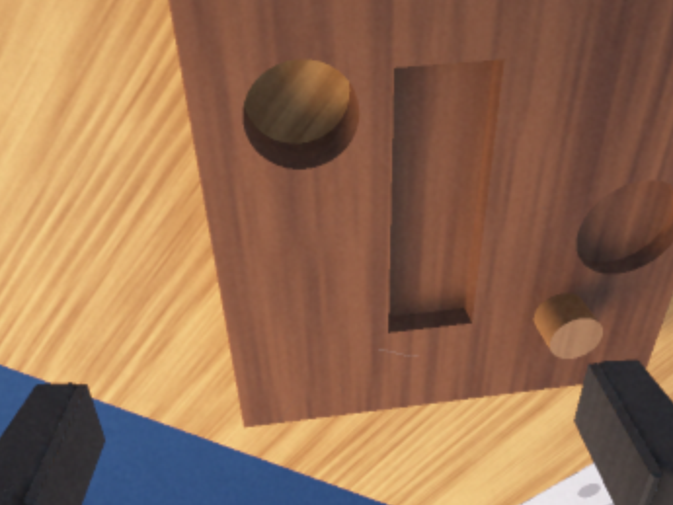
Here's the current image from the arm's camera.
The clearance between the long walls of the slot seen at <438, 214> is 1.1 inches.
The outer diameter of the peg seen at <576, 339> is 0.6 inches.
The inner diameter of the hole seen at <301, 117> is 1.1 inches.
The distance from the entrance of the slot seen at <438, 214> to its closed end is 0.3 inches.
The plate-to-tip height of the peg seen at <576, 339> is 0.5 inches.
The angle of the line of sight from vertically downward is 36°.
